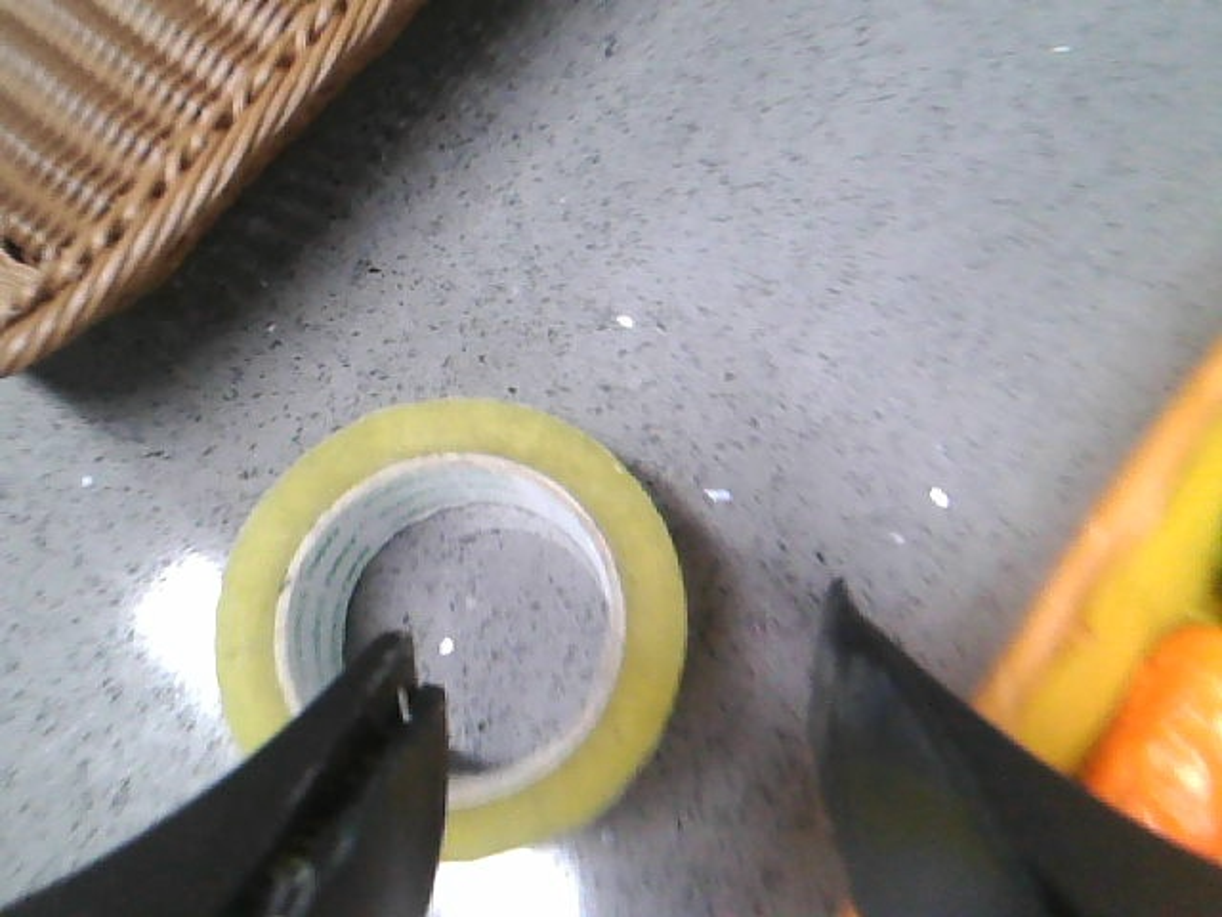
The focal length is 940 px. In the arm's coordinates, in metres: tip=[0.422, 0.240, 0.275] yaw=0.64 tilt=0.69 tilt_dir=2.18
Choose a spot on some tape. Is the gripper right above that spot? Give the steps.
Tape: at (409, 463)
Going straight down, the gripper lands at: (618, 723)
Offset right in the picture ≈ -0.051 m
Offset up in the picture ≈ 0.063 m
Picture right, in the arm's axes = (cos(yaw), sin(yaw)) = (cos(0.64), sin(0.64)) = (0.802, 0.597)
Picture up, in the arm's axes = (-sin(yaw), cos(yaw)) = (-0.597, 0.802)
Move = offset right × picture right + offset up × picture up = -0.051 × (0.802, 0.597) + 0.063 × (-0.597, 0.802) = (-0.079, 0.020) m
Goal = tip + move = (0.422, 0.240) + (-0.079, 0.020) = (0.343, 0.260) m
Distance to move = √((-0.079)² + 0.020²) = 0.081 m
Lined up (within 0.02 m)? 0.081 ≥ 0.02, so no
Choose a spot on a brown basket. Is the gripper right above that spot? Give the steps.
Brown basket: at (142, 106)
Going straight down, the gripper lands at: (618, 723)
Offset right in the picture ≈ -0.130 m
Offset up in the picture ≈ 0.169 m
Picture right, in the arm's axes = (cos(yaw), sin(yaw)) = (cos(0.64), sin(0.64)) = (0.802, 0.597)
Picture up, in the arm's axes = (-sin(yaw), cos(yaw)) = (-0.597, 0.802)
Move = offset right × picture right + offset up × picture up = -0.130 × (0.802, 0.597) + 0.169 × (-0.597, 0.802) = (-0.205, 0.058) m
Goal = tip + move = (0.422, 0.240) + (-0.205, 0.058) = (0.217, 0.298) m
Distance to move = √((-0.205)² + 0.058²) = 0.213 m
Lined up (within 0.02 m)? 0.213 ≥ 0.02, so no
